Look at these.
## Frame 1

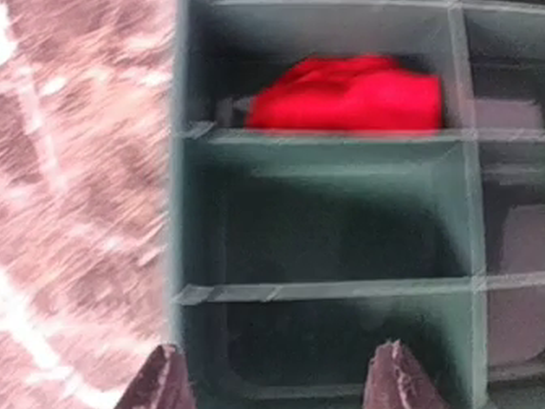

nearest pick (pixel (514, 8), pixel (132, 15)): pixel (514, 8)
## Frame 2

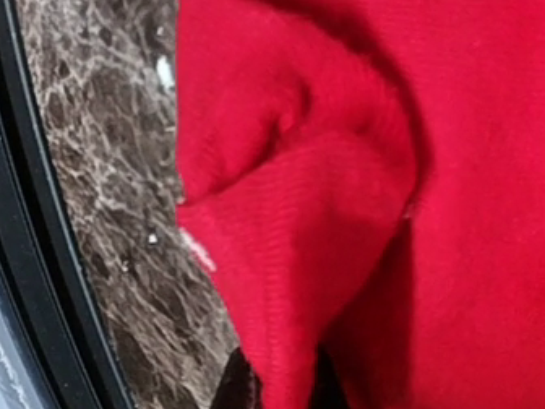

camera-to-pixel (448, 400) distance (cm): 7.4
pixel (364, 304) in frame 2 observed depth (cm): 7.6
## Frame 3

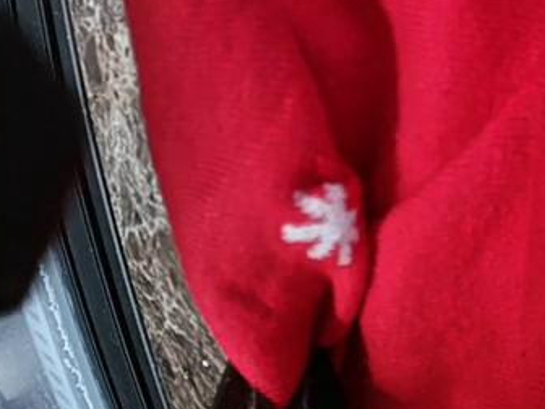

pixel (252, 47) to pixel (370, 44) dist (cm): 1.5
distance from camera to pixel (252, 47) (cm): 5.7
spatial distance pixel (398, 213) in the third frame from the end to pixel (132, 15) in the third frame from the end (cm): 18.0
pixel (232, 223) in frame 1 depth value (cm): 27.3
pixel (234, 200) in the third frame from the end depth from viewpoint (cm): 27.5
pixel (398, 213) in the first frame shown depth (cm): 27.4
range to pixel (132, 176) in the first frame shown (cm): 27.8
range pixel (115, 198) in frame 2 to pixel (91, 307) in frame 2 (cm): 3.7
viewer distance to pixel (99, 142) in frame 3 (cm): 13.5
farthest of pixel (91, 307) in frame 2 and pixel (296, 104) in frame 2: pixel (91, 307) in frame 2
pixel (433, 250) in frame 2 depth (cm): 6.8
